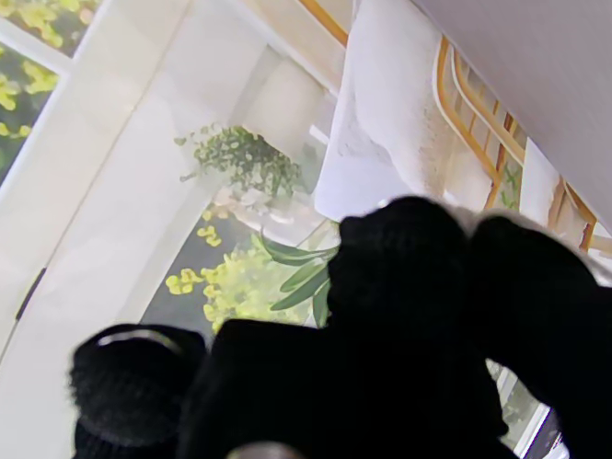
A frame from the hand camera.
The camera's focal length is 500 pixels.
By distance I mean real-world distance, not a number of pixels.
I'm wondering how far point x=187, y=53 is from point x=27, y=256. 17.8 centimetres.
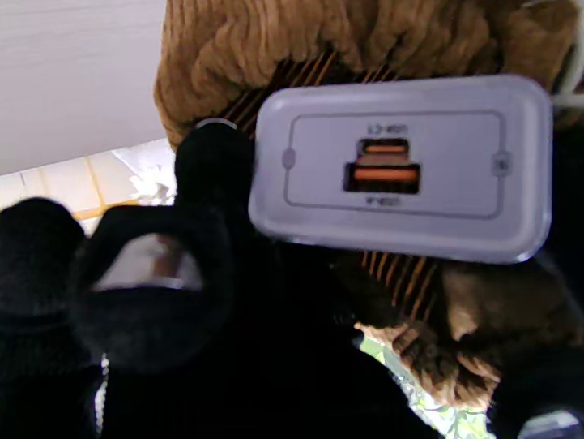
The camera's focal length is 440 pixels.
I'm wondering how far point x=539, y=195 is from point x=71, y=197. 48.6 centimetres.
